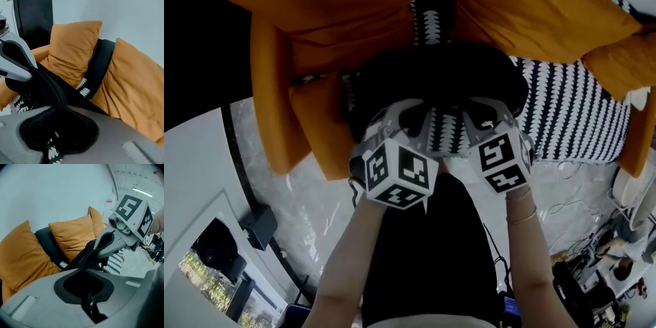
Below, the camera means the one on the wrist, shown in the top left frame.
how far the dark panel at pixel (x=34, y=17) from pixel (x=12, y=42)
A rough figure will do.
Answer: About 67 centimeters.
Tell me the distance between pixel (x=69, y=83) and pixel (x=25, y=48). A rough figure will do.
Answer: About 31 centimeters.
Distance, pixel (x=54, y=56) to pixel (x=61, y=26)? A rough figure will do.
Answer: About 23 centimeters.
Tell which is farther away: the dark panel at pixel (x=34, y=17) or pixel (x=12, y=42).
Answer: The dark panel at pixel (x=34, y=17).
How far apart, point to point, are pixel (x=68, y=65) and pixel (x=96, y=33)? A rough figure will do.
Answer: About 25 centimeters.
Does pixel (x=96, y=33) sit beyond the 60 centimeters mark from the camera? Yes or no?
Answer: No.
